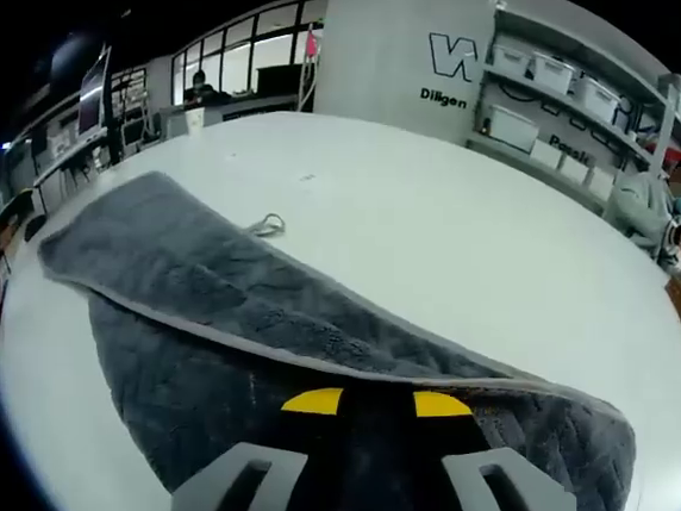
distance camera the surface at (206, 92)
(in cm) Approximately 219.1 centimeters.
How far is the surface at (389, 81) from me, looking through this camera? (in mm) Approximately 2062 millimeters.
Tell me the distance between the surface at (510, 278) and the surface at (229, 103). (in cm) Approximately 260.4 centimeters.
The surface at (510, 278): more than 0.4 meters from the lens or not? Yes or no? No.
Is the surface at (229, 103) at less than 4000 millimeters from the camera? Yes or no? Yes.
